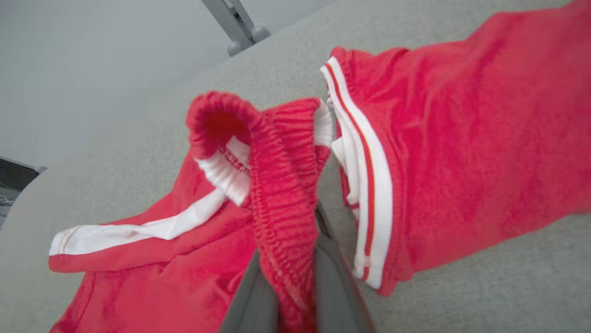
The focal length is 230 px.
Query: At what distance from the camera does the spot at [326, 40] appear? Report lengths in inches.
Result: About 9.5 inches.
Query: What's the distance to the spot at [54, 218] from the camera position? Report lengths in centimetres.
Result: About 36.0 centimetres.
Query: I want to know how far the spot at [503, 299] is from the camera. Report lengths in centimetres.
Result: About 11.4 centimetres.
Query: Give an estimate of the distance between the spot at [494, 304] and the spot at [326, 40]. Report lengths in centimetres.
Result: About 26.2 centimetres.
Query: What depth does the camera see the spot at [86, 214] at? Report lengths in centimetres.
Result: About 31.4 centimetres.
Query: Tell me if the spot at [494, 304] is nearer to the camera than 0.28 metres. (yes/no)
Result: Yes.
